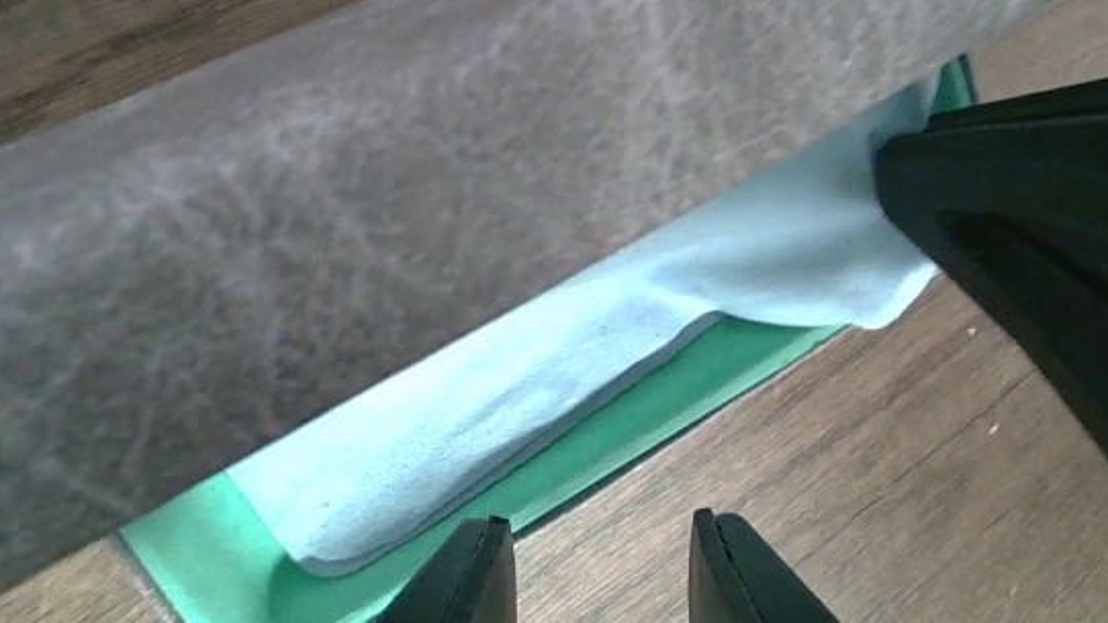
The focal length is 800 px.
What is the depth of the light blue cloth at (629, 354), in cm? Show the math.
Real span ≈ 11.4 cm
Opposite edges: (284, 548), (882, 214)
Apparent span = √((882 - 284)² + (548 - 214)²) = 685 px
Depth = focal length × real span / apparent span = 800 × 11.4 / 685 = 13.3 cm
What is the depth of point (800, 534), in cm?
17.5
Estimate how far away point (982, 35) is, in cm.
6.4
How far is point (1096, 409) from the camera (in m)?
0.107
